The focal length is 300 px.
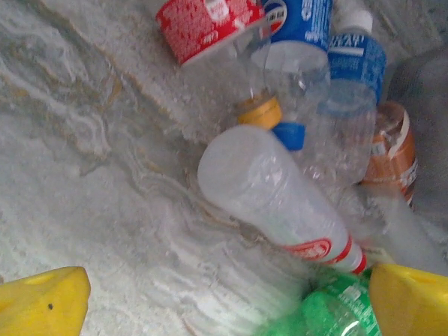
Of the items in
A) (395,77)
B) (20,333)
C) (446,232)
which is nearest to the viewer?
(20,333)

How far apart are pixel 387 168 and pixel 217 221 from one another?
0.177 metres

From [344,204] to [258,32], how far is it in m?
0.206

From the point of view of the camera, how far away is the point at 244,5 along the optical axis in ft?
0.524

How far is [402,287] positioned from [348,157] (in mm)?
157

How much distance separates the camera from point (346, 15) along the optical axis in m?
0.273

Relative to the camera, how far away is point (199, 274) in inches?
8.19

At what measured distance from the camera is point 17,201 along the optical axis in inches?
5.78

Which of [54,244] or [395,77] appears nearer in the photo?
[54,244]

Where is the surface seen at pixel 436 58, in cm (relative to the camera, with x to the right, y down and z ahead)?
(23.8, -12.3, 32.8)

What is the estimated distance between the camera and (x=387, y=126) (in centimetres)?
26.2

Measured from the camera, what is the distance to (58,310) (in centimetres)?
7.8

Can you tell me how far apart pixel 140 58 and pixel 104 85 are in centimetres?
3.1

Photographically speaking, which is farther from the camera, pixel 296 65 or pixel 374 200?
pixel 374 200

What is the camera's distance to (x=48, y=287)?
0.074m

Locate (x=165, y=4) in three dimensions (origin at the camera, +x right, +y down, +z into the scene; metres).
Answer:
(-0.032, -0.089, 0.160)

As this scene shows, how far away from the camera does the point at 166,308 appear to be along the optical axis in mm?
192

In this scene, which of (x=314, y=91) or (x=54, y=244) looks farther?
(x=314, y=91)

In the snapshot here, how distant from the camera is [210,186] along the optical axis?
17.0cm

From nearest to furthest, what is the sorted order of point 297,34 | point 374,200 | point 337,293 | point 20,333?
1. point 20,333
2. point 297,34
3. point 337,293
4. point 374,200

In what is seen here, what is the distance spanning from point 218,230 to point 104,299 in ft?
0.287

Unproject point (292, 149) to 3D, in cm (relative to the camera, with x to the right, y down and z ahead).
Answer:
(5.2, -1.4, 22.3)
